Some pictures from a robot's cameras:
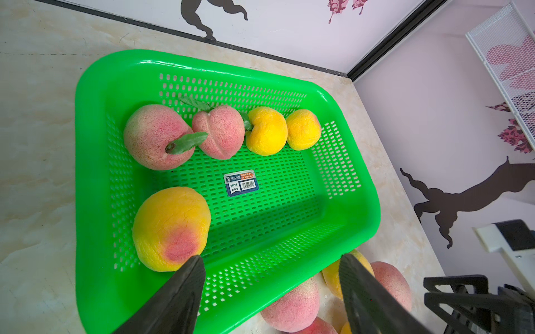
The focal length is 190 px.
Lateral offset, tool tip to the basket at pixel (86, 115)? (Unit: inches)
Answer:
5.9 inches left
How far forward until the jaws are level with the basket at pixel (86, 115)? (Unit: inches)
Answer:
around 3.5 inches
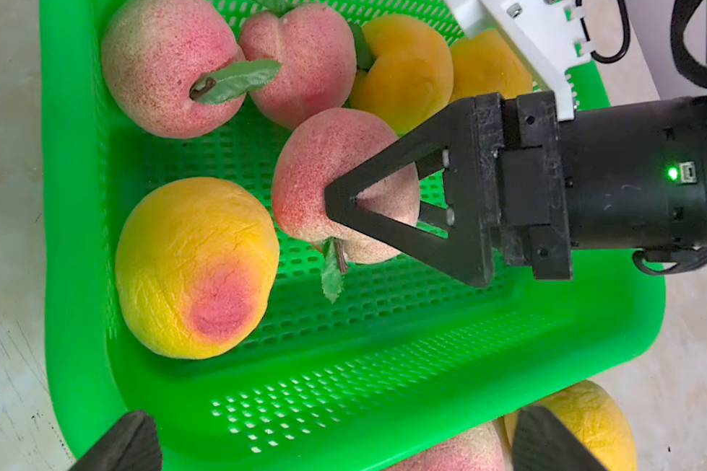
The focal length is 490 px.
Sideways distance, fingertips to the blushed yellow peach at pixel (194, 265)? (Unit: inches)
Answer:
2.1 inches left
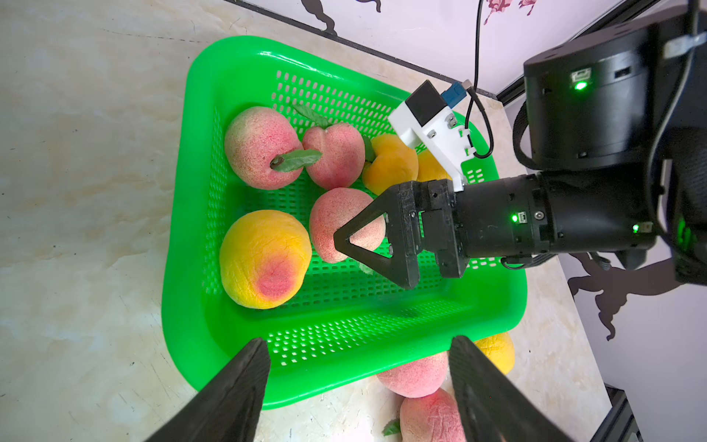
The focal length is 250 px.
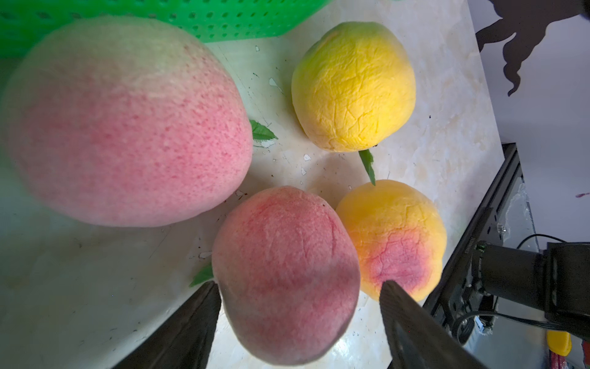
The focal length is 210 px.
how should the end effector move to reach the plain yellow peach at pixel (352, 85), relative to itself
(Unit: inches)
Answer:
1.1 inches right, 3.1 inches up, 2.1 inches forward
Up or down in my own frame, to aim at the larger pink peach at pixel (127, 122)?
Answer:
up
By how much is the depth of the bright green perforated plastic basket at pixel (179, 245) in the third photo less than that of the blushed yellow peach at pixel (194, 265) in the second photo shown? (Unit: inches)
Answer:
2.0 inches
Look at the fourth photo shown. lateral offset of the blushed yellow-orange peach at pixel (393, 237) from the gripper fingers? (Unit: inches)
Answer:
2.2 inches right
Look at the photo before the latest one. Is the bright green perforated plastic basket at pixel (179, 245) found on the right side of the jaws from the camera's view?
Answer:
no
